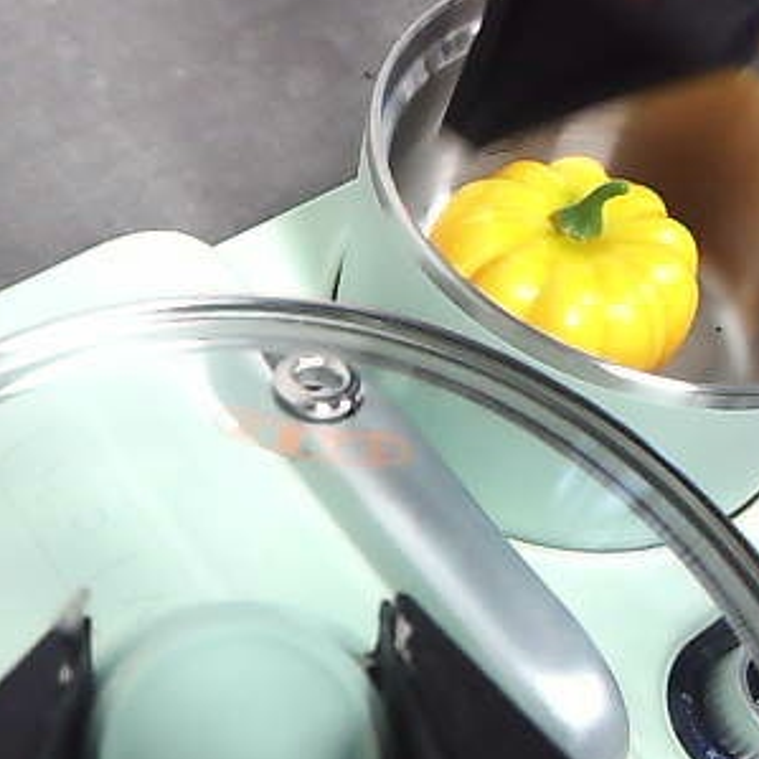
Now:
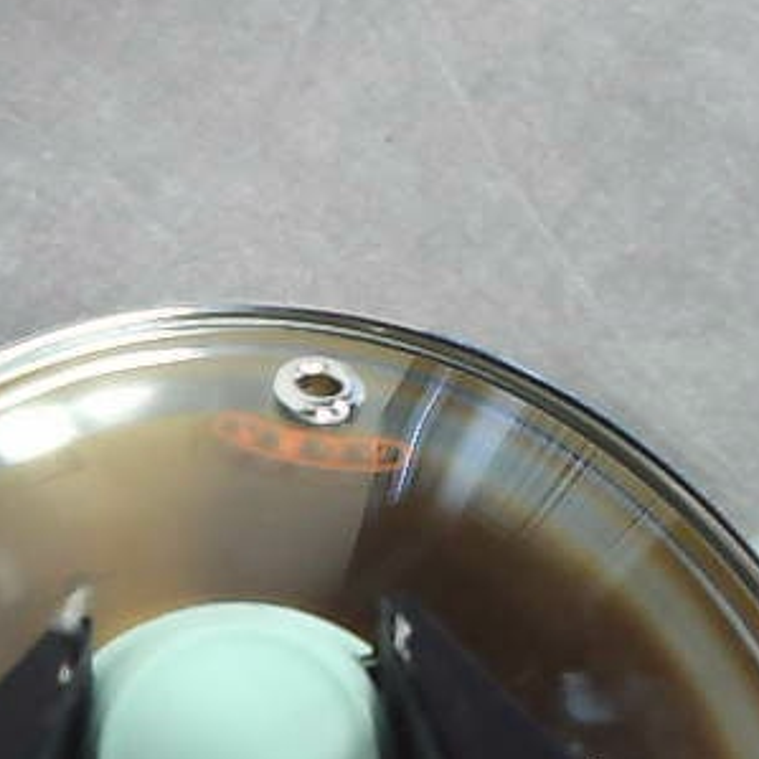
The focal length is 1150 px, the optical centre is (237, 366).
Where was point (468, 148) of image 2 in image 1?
hidden
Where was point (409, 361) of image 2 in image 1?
moved
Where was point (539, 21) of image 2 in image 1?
out of view
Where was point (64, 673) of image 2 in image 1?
on the gripper
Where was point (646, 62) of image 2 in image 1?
out of view
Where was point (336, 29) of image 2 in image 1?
out of view
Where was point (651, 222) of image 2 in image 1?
out of view
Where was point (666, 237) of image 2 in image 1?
out of view
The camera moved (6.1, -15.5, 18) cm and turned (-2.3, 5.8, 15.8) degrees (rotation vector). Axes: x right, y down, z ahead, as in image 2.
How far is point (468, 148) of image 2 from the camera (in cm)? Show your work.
Match in image 1: hidden, so can't triangulate
Depth ≈ 38.9 cm
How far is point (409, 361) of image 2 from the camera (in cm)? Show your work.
Match in image 1: it moved, so can't triangulate
Depth ≈ 17.6 cm
